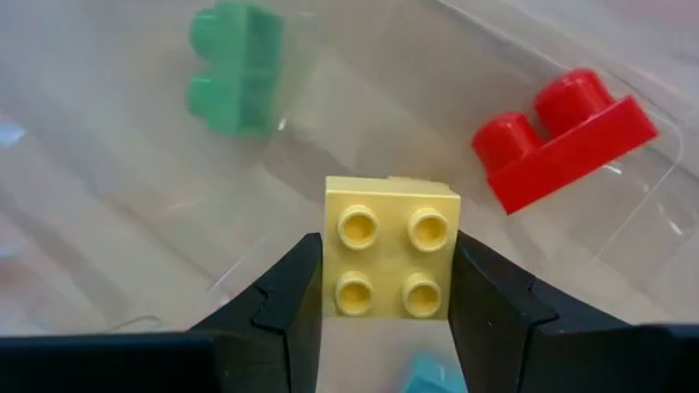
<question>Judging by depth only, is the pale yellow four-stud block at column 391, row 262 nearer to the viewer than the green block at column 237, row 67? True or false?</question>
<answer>True.</answer>
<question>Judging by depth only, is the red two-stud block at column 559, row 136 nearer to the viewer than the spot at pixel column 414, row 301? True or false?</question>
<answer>False.</answer>
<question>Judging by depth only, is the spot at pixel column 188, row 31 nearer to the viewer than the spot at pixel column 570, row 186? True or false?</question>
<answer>False.</answer>
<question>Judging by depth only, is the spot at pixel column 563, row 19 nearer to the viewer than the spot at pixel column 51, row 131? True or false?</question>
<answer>True.</answer>
